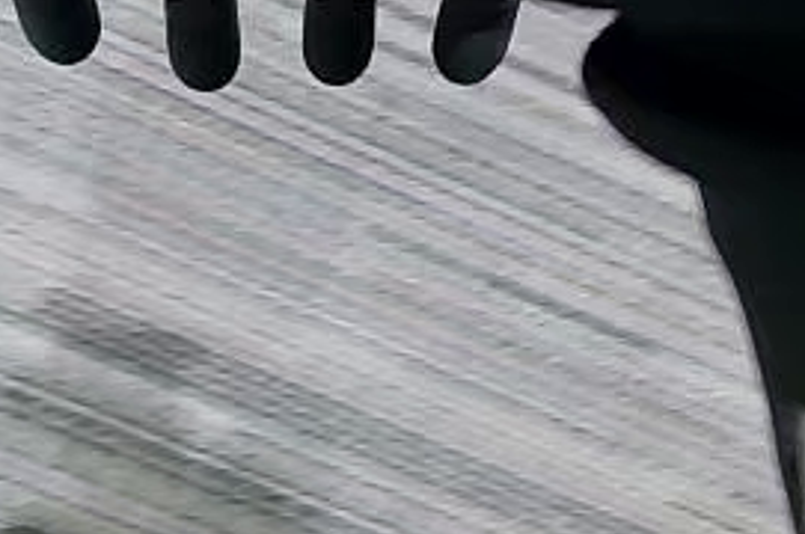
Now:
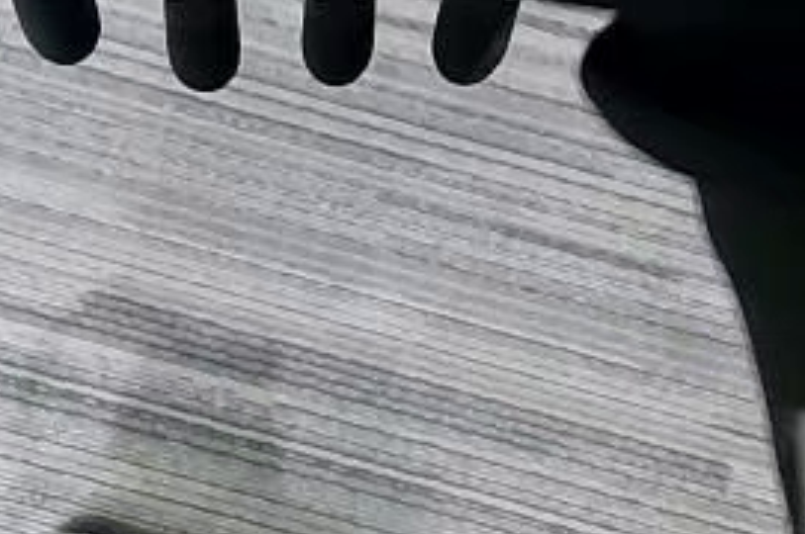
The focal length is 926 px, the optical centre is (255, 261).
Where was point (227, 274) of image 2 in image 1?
[200, 287]
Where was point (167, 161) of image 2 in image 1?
[151, 162]
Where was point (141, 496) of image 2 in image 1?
[81, 512]
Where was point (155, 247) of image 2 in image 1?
[128, 250]
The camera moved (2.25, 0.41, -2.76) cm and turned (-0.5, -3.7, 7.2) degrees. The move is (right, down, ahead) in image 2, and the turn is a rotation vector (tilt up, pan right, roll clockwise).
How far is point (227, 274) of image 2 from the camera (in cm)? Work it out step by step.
Match in image 1: (200, 287)
Lens distortion: small
Without the rotation = (200, 287) rotated by (0.5, 3.7, -7.2) degrees = (263, 282)
Disparity in x = 263 - 227 = 36 px
Pixels from centre = 263 - 255 = 8 px
Depth = (focal length × move right - pixels from centre × move ahead) / disparity = (926 × 2.25 - 8 × (-2.76)) / 36 = (2083.5 - (-22.08)) / 36 = 2105.58 / 36 = 58.5 cm
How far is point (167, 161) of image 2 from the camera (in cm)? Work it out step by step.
Match in image 1: (151, 162)
Lens distortion: small
Without the rotation = (151, 162) rotated by (0.5, 3.7, -7.2) degrees = (199, 164)
Disparity in x = 199 - 167 = 32 px
Pixels from centre = 199 - 255 = -56 px
Depth = (focal length × move right - pixels from centre × move ahead) / disparity = (926 × 2.25 - (-56) × (-2.76)) / 32 = (2083.5 - 154.56) / 32 = 1928.94 / 32 = 60.3 cm
